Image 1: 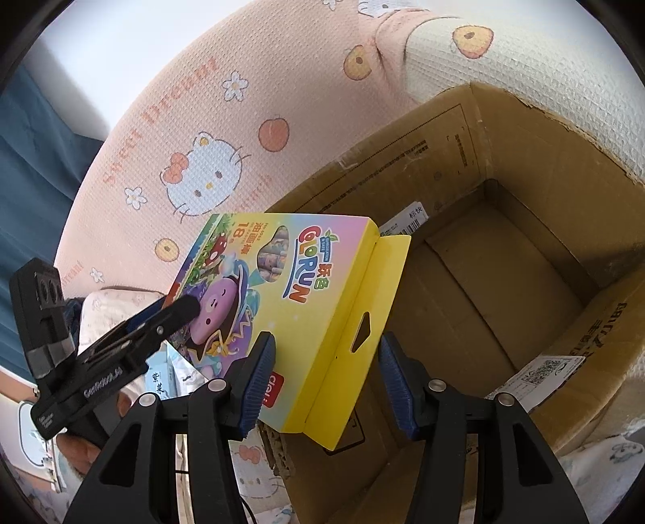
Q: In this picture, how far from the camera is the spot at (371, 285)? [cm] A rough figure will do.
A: 12 cm
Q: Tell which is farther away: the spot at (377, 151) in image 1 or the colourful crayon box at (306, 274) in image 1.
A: the spot at (377, 151) in image 1
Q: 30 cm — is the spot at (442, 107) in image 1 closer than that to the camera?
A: yes
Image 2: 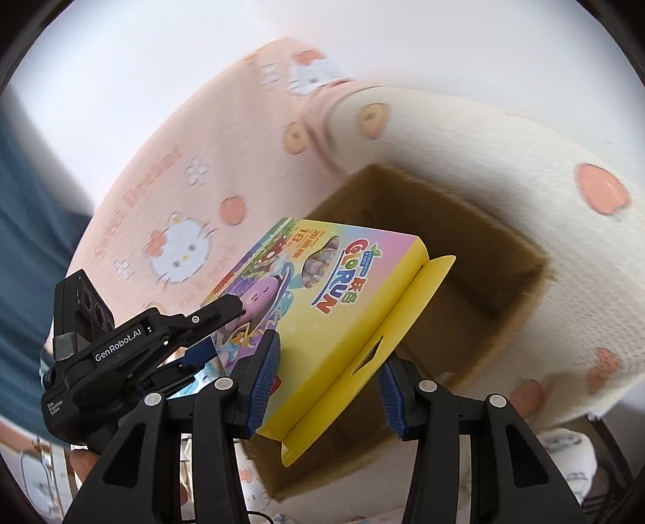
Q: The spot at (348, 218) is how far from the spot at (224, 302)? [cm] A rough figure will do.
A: 20 cm
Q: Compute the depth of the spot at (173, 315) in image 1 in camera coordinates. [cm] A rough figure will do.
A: 15 cm
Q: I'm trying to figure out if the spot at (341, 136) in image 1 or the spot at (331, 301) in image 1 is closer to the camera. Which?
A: the spot at (331, 301) in image 1
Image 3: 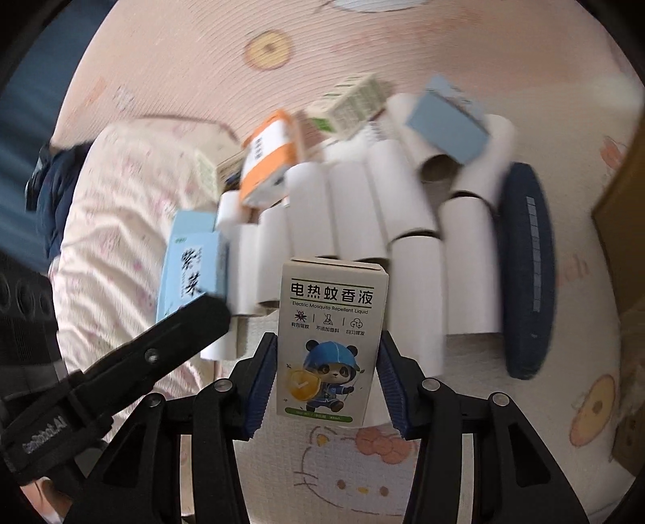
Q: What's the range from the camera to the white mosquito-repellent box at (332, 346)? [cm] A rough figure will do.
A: 11 cm
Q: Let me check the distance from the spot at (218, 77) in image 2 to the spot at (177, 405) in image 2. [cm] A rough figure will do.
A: 49 cm
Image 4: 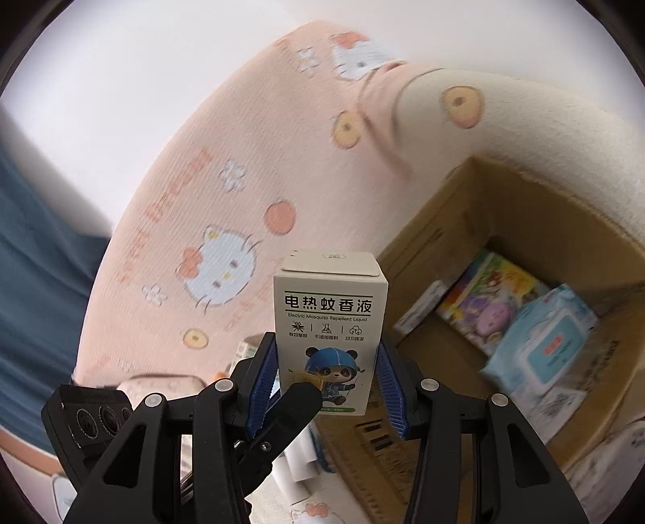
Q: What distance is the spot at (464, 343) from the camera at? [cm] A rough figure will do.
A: 31 cm
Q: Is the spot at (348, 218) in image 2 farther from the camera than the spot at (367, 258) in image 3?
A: yes
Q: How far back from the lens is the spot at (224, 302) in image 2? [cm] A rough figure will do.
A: 17 cm
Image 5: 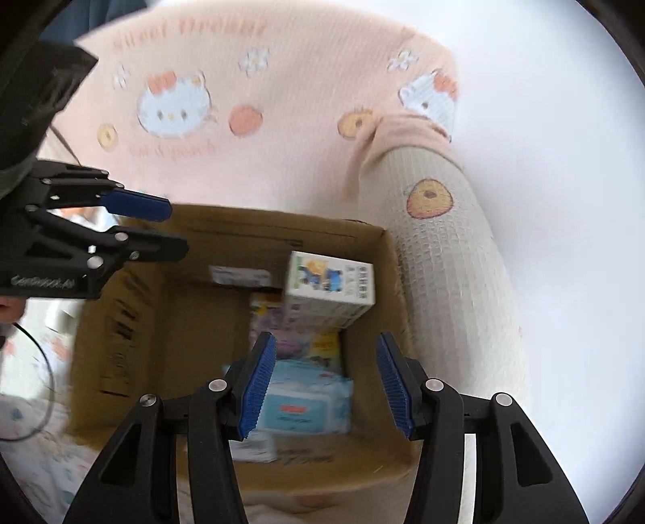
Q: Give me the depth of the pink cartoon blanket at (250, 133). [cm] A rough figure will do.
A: 43 cm
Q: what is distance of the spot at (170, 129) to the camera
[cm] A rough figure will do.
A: 39 cm
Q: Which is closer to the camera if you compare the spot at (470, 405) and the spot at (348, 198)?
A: the spot at (470, 405)
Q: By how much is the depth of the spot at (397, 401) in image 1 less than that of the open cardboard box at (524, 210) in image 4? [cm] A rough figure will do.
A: 12 cm
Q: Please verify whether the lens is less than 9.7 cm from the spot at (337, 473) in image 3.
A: no
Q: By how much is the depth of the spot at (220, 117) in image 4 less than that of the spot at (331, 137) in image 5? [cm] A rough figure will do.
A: 7 cm
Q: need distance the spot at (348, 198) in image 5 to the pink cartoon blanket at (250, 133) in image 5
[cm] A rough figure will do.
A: 24 cm
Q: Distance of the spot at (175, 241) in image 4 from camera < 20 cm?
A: no
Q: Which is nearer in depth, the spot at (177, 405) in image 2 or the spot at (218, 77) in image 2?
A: the spot at (177, 405) in image 2
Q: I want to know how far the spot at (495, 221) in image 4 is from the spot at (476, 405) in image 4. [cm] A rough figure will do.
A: 29 cm
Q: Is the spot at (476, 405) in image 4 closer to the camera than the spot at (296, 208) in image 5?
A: yes
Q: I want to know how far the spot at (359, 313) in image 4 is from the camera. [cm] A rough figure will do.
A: 10 cm
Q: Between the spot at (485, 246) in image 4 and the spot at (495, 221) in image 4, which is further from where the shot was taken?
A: the spot at (485, 246) in image 4
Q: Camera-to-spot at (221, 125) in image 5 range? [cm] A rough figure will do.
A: 41 cm
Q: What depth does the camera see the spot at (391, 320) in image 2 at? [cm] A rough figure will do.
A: 11 cm
